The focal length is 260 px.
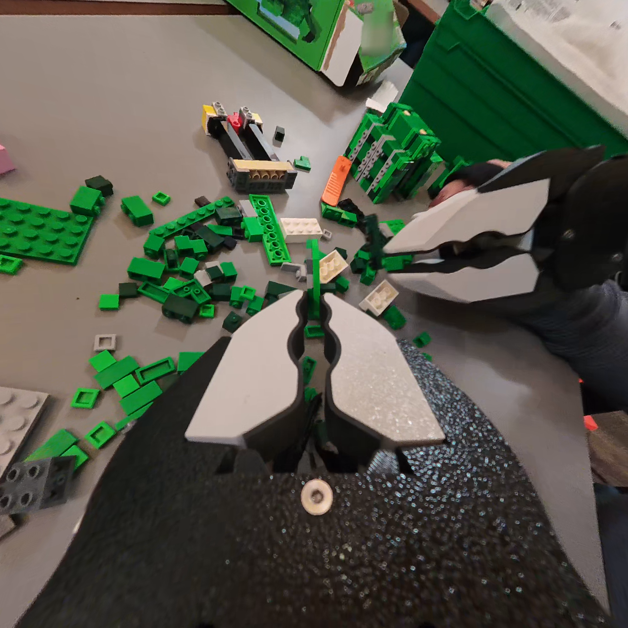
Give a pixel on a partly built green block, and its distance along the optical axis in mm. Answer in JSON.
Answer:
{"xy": [391, 153], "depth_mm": 243}

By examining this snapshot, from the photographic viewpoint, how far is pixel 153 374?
130mm

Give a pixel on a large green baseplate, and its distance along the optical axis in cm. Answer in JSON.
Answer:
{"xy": [41, 231], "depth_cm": 13.7}

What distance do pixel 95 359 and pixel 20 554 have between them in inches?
2.72

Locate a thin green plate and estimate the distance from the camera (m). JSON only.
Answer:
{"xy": [315, 271], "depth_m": 0.130}

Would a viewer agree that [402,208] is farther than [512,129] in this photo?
No

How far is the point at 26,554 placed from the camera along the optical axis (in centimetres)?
9.2

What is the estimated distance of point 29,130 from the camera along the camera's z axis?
0.530 ft

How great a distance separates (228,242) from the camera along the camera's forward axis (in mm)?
178

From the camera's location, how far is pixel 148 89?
0.218m

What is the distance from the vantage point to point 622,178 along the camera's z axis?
0.144 meters

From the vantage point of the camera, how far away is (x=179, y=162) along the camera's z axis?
0.197 metres

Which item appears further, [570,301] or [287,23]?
[287,23]

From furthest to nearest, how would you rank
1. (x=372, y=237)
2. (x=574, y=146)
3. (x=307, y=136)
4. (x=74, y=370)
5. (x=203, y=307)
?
(x=574, y=146), (x=307, y=136), (x=372, y=237), (x=203, y=307), (x=74, y=370)

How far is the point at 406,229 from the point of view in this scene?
152mm

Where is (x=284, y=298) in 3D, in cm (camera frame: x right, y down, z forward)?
(-1.4, -0.7, 11.9)

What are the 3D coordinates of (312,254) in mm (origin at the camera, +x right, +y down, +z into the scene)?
(-1, -30, 132)

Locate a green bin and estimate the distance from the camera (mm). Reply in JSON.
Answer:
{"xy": [493, 102], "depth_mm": 331}

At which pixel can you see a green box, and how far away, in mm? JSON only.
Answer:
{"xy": [305, 30], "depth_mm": 333}

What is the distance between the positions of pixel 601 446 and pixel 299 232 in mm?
2067

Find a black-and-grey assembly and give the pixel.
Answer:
[244, 149]

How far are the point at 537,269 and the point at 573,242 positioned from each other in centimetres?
2.2

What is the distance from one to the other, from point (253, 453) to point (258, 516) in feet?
0.045
